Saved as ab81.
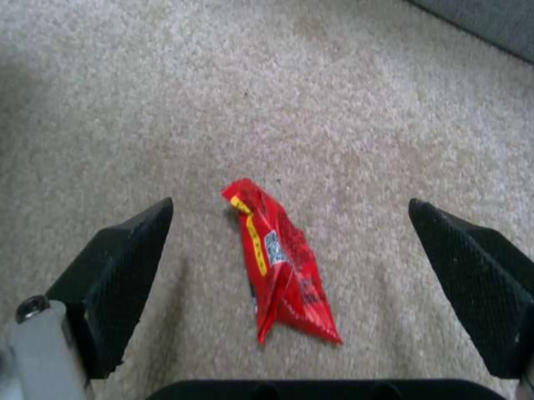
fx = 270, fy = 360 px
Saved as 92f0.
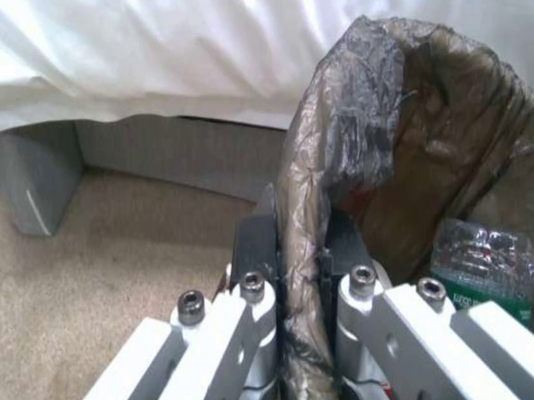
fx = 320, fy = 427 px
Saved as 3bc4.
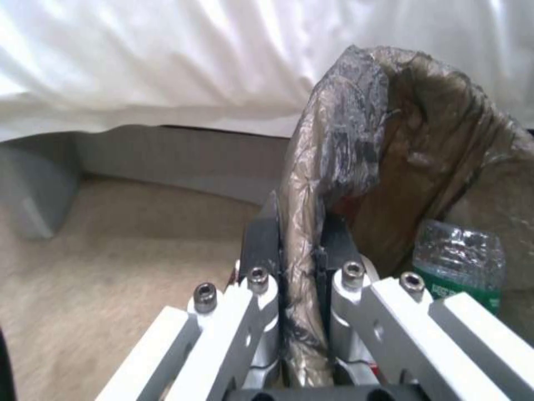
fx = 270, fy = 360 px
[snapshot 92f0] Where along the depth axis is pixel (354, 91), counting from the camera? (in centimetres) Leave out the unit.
13.2
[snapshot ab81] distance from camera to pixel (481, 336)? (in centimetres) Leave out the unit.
8.2
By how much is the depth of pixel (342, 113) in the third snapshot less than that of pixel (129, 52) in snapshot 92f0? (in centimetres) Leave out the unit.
30.0
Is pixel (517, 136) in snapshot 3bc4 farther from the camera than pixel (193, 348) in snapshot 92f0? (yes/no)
Yes
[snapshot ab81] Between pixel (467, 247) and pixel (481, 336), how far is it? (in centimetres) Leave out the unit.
2.0
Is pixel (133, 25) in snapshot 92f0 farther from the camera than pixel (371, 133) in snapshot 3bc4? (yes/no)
Yes
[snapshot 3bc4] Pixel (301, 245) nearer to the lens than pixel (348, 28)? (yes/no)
Yes
